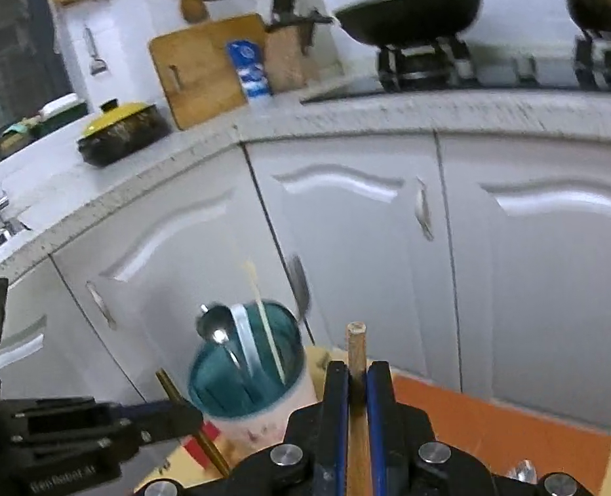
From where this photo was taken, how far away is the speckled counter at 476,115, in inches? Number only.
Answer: 18.9
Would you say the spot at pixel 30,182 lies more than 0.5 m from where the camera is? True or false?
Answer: True
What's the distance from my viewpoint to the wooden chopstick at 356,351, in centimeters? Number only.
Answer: 11.9
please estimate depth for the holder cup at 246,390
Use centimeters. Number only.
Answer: 40.8
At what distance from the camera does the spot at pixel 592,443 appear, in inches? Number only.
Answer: 11.2
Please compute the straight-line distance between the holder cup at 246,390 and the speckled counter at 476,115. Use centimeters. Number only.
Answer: 44.1
